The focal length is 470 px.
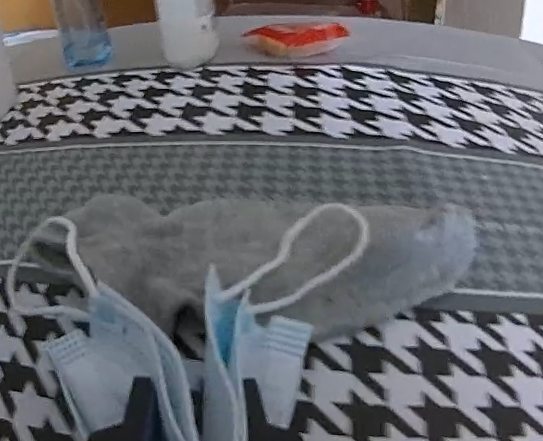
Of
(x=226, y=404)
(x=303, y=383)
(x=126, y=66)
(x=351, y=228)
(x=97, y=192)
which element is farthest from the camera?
(x=126, y=66)

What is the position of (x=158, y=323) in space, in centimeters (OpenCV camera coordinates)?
(-3.8, 3.5, 15.1)

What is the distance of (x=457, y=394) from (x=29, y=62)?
1.573 ft

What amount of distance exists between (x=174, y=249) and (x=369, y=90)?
7.92 inches

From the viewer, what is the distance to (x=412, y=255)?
16.4 cm

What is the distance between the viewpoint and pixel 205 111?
29.0 cm

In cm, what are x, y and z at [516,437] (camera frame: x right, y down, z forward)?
(8.2, 6.5, 12.2)

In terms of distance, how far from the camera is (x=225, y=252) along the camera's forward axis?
0.578ft

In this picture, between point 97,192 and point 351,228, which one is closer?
point 351,228

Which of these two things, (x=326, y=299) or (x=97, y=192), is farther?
(x=97, y=192)

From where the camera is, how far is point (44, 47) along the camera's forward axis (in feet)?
1.502

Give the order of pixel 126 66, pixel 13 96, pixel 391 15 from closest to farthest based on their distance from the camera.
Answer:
pixel 13 96, pixel 126 66, pixel 391 15

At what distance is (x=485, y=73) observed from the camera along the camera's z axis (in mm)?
354

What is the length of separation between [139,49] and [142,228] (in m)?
0.288

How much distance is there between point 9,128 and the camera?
0.296 m

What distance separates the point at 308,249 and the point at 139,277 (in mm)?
64

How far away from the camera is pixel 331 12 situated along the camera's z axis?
3.249 meters

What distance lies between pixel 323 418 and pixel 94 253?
105 millimetres

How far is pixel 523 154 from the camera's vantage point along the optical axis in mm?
253

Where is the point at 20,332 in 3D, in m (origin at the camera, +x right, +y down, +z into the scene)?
(-0.095, 0.042, 0.154)

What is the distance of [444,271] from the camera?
16.7 cm

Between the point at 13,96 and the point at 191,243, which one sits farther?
the point at 13,96

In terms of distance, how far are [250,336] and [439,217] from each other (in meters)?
0.086
